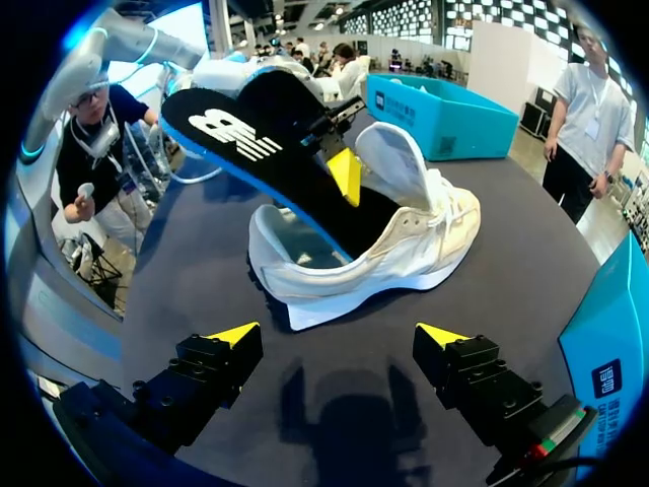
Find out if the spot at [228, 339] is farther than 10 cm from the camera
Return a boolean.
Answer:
False
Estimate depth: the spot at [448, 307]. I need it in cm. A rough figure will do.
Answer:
Somewhere near 21 cm.
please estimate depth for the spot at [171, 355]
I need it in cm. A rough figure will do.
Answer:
Estimated at 19 cm.
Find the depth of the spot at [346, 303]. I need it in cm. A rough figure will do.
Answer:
21 cm or so.
